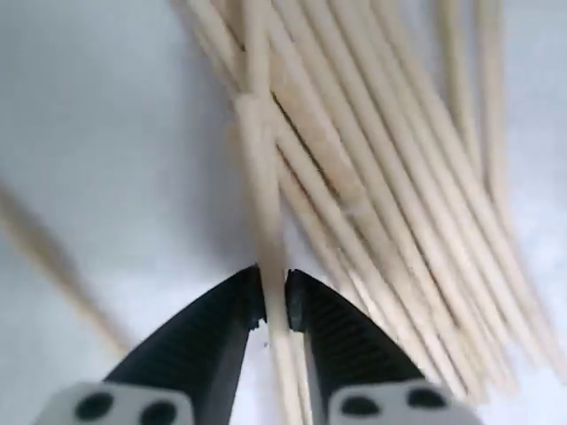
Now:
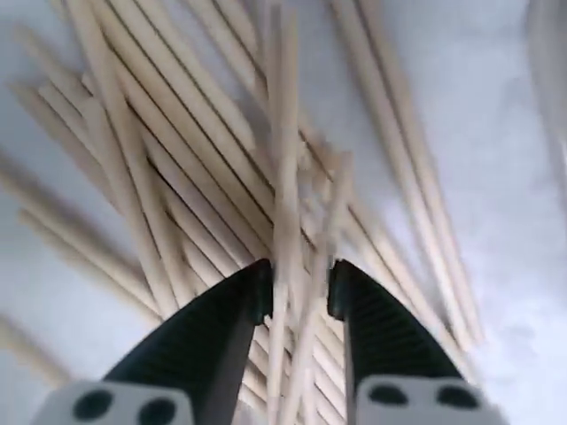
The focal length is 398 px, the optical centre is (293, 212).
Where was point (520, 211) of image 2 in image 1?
out of view
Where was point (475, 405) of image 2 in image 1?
on the gripper
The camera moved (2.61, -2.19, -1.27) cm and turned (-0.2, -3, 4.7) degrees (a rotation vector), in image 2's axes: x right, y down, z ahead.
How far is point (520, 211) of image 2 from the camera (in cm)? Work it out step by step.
Same point in image 1: out of view, so can't triangulate
Estimated depth ≈ 14.1 cm
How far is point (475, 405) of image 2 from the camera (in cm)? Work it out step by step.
Same point in image 1: it moves with the camera, so can't triangulate
Estimated depth ≈ 7.5 cm
